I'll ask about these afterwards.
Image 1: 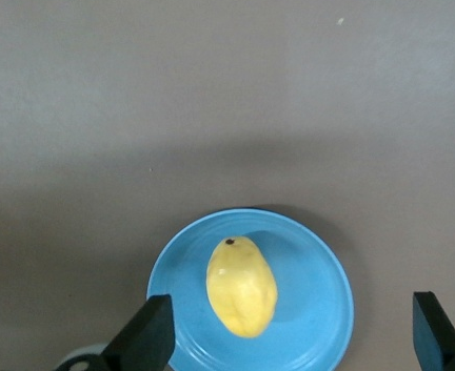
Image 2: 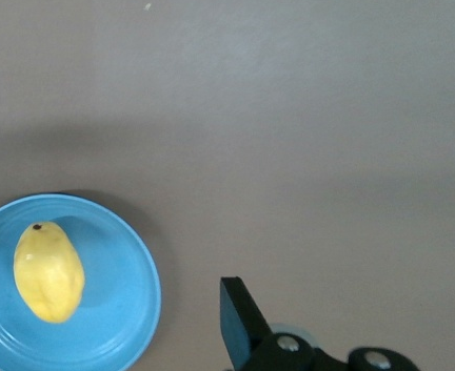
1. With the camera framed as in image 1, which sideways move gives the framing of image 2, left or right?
right
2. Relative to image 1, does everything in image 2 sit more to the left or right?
left
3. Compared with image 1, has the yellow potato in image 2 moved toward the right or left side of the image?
left
